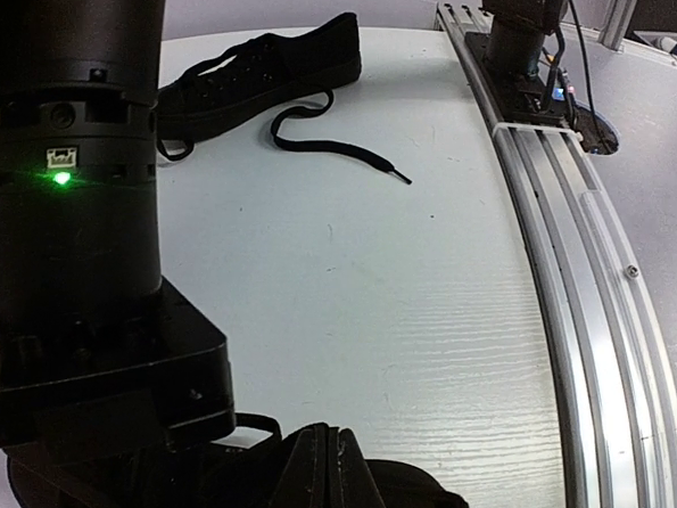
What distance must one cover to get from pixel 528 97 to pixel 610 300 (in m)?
0.23

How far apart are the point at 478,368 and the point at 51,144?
0.23 m

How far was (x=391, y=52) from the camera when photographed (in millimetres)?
441

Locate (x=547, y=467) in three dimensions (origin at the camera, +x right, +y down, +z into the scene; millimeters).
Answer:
(124, 127, 183)

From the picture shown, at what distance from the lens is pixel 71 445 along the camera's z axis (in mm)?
63

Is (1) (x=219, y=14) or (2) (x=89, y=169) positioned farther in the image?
(1) (x=219, y=14)

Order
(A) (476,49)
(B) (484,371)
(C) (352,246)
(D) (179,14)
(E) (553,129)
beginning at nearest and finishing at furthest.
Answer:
(B) (484,371), (C) (352,246), (E) (553,129), (A) (476,49), (D) (179,14)

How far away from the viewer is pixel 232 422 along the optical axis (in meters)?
0.09

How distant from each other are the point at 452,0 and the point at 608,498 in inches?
24.29

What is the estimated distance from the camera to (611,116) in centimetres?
36.0

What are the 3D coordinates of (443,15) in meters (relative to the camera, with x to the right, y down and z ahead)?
(0.159, -0.357, 0.492)

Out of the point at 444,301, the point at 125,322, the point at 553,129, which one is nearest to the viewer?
the point at 125,322

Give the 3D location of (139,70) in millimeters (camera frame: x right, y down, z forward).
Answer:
(-50, -46, 81)

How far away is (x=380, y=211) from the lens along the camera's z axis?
29.3 cm

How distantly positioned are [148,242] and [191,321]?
2.4cm

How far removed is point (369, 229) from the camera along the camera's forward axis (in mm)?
283

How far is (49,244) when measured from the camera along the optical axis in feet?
0.24

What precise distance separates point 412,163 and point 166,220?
21.2 centimetres

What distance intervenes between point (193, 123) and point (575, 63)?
1.653 feet

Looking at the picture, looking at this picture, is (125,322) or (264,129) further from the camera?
(264,129)

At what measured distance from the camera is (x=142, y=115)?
0.09 m

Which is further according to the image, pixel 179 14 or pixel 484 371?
pixel 179 14

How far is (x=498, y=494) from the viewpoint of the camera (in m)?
0.18
